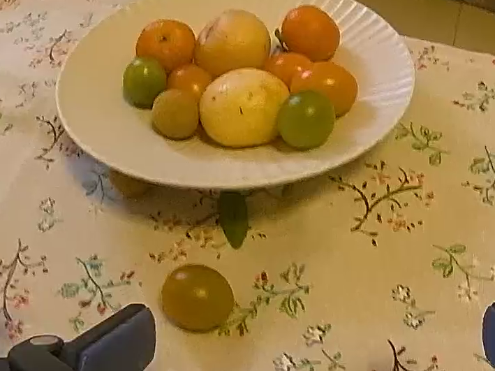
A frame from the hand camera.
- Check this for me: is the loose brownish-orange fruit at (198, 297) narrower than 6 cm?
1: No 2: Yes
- 2
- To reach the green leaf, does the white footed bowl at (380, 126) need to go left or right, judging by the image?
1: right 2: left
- 2
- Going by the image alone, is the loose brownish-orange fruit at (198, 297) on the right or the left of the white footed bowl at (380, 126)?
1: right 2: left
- 2
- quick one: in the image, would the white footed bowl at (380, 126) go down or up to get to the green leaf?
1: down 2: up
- 1
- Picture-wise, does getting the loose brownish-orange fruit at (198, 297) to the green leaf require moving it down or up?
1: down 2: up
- 2
